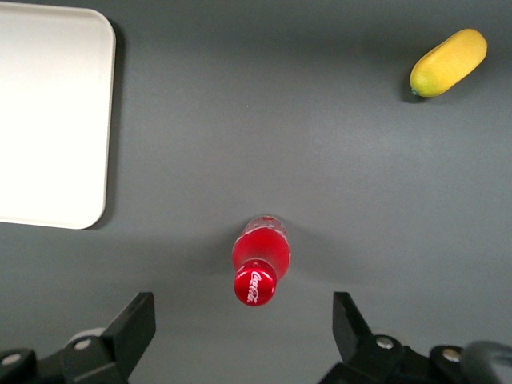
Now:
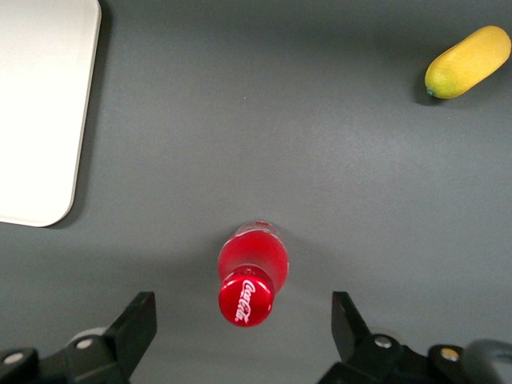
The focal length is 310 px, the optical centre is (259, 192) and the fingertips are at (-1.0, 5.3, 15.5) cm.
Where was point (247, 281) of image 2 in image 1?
[255, 272]
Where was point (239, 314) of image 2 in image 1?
[250, 297]
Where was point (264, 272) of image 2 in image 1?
[268, 264]
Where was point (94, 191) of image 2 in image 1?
[121, 196]
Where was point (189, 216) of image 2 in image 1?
[204, 213]
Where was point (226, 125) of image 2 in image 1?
[232, 131]
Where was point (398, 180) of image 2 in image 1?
[388, 172]
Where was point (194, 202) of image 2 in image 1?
[208, 201]
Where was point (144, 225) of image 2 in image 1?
[166, 223]
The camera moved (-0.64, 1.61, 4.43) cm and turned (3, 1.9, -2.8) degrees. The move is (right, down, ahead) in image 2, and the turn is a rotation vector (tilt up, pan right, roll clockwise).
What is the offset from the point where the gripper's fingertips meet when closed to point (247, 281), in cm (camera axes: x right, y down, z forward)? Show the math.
Same point in image 1: (255, 272)
Lens distortion: small
Corrected for the turn = (255, 272) rotated by (-3, -1.9, 2.8) degrees = (240, 289)
Shift in y = 289 - 281 = 8 px, too small to triangulate
Depth by eye ≈ 15.2 cm
Right of the camera = (x - centre x) · depth / focal length = (247 - 259) · 15.2 / 310 = -0.6 cm
Down from the camera = (y - centre y) · depth / focal length = (281 - 192) · 15.2 / 310 = 4.4 cm
Offset = (right, down, depth) - fingertips = (-0.6, 4.4, 15.2) - (-1.0, 5.3, 15.5) = (0.4, -0.9, -0.3) cm
Would the fingertips close on that exact spot? yes
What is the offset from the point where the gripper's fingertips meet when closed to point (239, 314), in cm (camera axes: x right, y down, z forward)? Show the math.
Same point in image 1: (250, 297)
Lens distortion: small
Corrected for the turn = (250, 297) rotated by (-3, -1.9, 2.8) degrees = (234, 315)
Shift in x = 234 - 239 = -5 px, too small to triangulate
Depth by eye ≈ 15.0 cm
Right of the camera = (x - centre x) · depth / focal length = (239 - 259) · 15.0 / 310 = -1.0 cm
Down from the camera = (y - centre y) · depth / focal length = (314 - 192) · 15.0 / 310 = 5.9 cm
Offset = (right, down, depth) - fingertips = (-1.0, 5.9, 15.0) - (-1.0, 5.3, 15.5) = (0.0, 0.6, -0.5) cm
Would the fingertips close on that exact spot? yes
